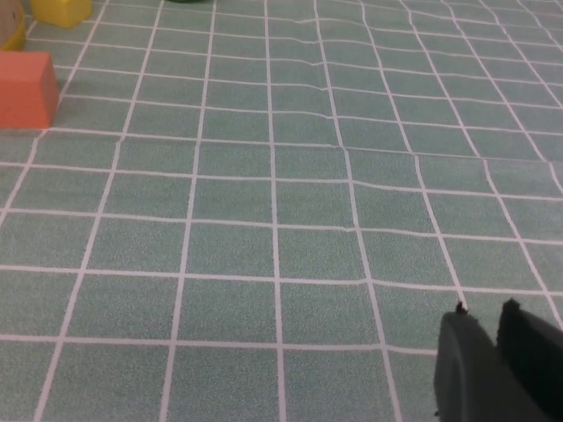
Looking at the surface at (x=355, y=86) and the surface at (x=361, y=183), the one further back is the surface at (x=355, y=86).
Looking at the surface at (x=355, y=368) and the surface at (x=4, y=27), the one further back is the surface at (x=4, y=27).
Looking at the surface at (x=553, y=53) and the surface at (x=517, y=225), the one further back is the surface at (x=553, y=53).
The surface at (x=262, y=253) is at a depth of 28.9 cm.
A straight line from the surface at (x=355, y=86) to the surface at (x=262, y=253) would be 20.2 cm long.
